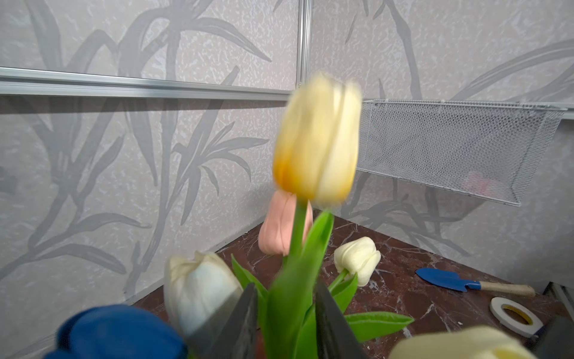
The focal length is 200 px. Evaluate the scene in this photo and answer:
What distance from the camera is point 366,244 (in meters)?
0.188

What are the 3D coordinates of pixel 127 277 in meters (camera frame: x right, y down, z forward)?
(-0.338, 0.196, 0.428)

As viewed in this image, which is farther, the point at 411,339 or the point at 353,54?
the point at 353,54

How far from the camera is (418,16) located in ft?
1.677

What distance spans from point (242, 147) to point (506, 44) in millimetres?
659

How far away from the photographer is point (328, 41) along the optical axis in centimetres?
65.7

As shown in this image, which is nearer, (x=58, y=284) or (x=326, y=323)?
(x=326, y=323)

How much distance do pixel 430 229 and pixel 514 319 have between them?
0.802 feet

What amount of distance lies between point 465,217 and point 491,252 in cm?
10.1

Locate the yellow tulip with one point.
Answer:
[317,140]

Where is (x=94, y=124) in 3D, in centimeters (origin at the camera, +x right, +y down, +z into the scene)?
(-32.4, -8.7, 34.0)

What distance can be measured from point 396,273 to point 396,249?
0.097m

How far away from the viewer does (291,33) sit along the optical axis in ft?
2.152

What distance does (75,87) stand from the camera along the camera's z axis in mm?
290

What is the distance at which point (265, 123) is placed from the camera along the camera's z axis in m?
0.665

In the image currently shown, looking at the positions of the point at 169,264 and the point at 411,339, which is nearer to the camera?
the point at 411,339

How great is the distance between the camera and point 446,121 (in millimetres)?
506

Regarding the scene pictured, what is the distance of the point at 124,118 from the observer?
370 mm
